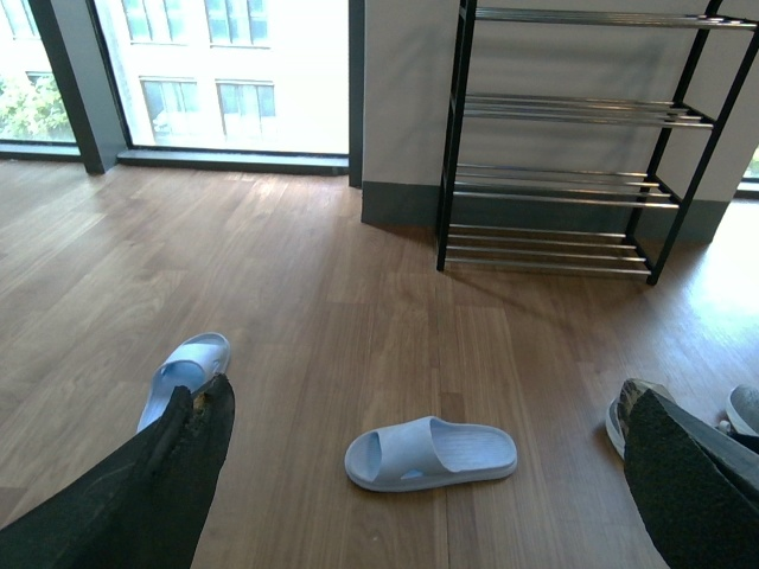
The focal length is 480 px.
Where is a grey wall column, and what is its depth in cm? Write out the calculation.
Position in the image: (67, 26)
Opposite edges: (59, 89), (108, 72)
Size in the image = sqrt((108 - 59)^2 + (89 - 72)^2) = 52 px
Physical size: about 17.0 cm
Depth = focal length * physical size / size in the image = 480 * 17.0 / 52 = 156.9 cm
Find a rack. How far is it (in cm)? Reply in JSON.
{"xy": [612, 184], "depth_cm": 122.5}
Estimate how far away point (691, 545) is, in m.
0.077
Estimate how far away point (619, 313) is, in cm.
94.5
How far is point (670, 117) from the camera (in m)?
1.056
